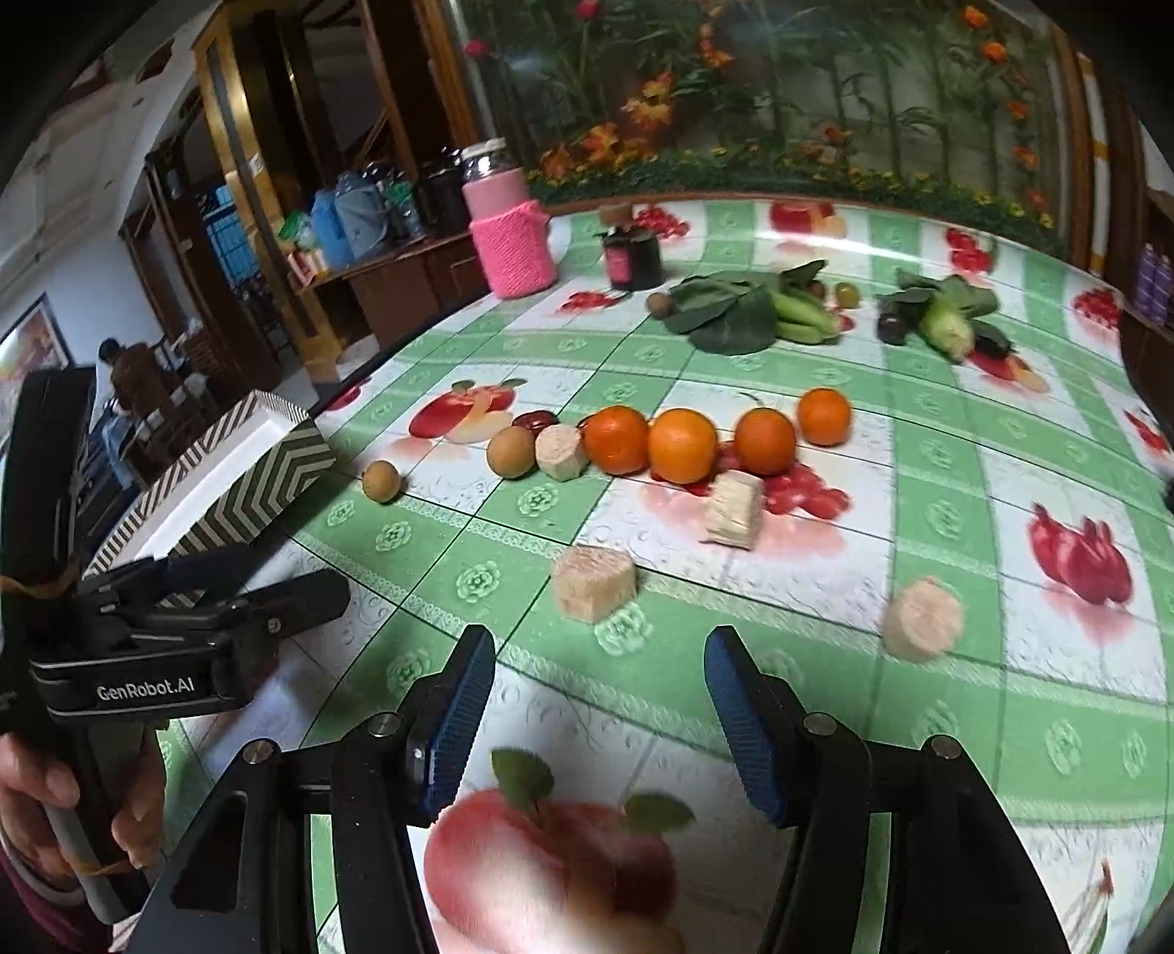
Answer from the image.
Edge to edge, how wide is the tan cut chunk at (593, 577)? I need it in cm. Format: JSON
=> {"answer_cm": 3.1}
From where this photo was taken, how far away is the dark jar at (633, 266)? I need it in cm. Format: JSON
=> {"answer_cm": 38.8}
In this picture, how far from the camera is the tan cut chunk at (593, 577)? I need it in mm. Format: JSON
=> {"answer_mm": 162}
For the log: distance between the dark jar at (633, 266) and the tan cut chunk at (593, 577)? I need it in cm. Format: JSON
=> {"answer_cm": 35.2}
